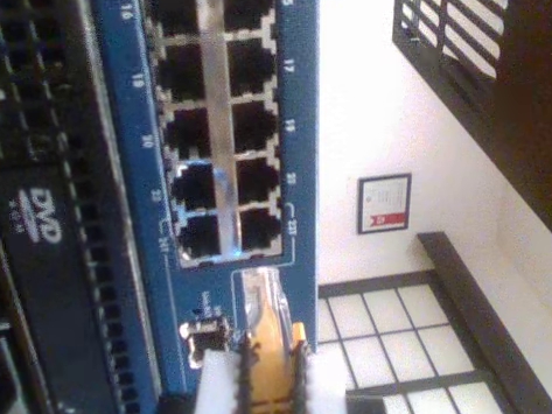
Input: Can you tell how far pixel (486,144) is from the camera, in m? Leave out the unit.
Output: 0.449
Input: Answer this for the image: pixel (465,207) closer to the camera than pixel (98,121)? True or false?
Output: false
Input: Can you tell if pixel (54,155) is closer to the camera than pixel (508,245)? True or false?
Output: true
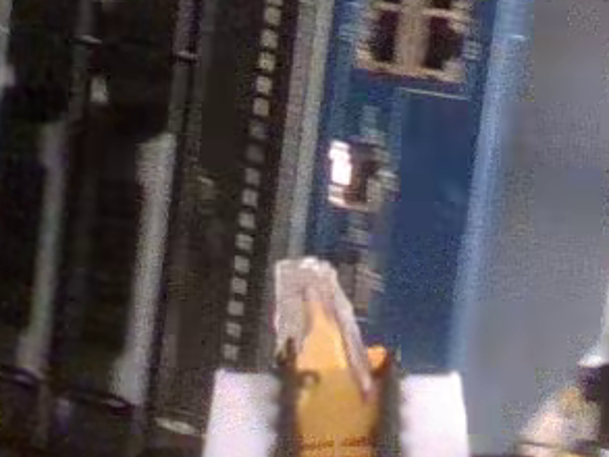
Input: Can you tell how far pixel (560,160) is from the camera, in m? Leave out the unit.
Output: 0.373
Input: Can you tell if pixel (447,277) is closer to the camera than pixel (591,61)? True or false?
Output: true
